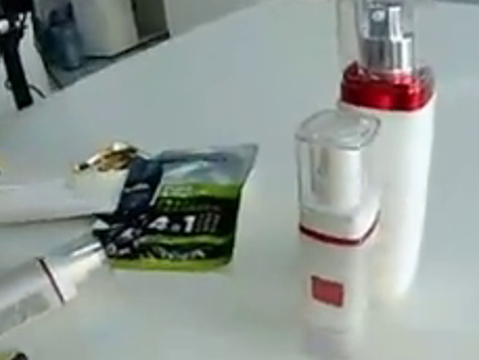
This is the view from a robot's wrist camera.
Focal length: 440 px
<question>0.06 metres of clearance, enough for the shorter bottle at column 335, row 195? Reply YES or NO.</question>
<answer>YES.</answer>
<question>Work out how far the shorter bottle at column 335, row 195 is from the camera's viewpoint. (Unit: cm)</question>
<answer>15.6 centimetres.</answer>
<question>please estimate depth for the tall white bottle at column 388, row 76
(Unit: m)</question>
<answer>0.171 metres.</answer>
